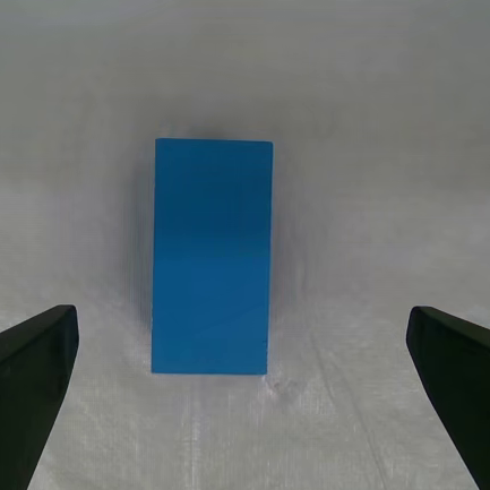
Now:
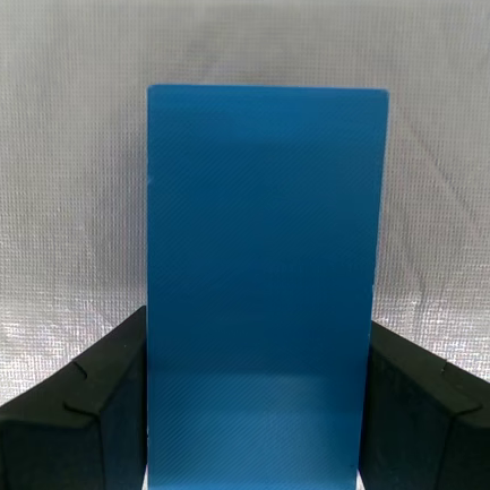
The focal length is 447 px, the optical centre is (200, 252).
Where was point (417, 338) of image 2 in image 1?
[307, 297]
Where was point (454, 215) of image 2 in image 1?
[324, 220]
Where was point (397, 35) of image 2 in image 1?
[285, 117]
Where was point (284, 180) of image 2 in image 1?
[214, 189]
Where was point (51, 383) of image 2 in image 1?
on the gripper
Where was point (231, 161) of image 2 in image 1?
[187, 180]
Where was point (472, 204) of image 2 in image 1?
[334, 213]
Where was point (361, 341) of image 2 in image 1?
on the gripper
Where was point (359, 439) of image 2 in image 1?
on the gripper
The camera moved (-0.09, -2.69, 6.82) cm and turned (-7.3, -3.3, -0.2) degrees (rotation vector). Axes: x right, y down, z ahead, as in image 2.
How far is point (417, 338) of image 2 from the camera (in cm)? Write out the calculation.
In image 1: (307, 297)
Lens distortion: small
Without the rotation = (307, 297) rotated by (7.3, 3.3, 0.2) degrees = (334, 241)
Disparity in y = 241 - 338 = -97 px
Pixels from centre = 241 - 252 = -11 px
Depth = (focal length * move down - pixels from centre * move ahead) / disparity = (447 * (-2.69) - (-11) * 6.82) / (-97) = (-1202.43 - (-75.02)) / (-97) = -1127.41 / (-97) = 11.6 cm
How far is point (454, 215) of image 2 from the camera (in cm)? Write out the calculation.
In image 1: (324, 220)
Lens distortion: small
Without the rotation = (324, 220) rotated by (7.3, 3.3, 0.2) degrees = (355, 161)
Disparity in x = 355 - 454 = -99 px
Pixels from centre = 355 - 200 = 155 px
Depth = (focal length * move right - pixels from centre * move ahead) / disparity = (447 * (-0.09) - 155 * 6.82) / (-99) = (-40.23 - 1057.1) / (-99) = -1097.33 / (-99) = 11.1 cm
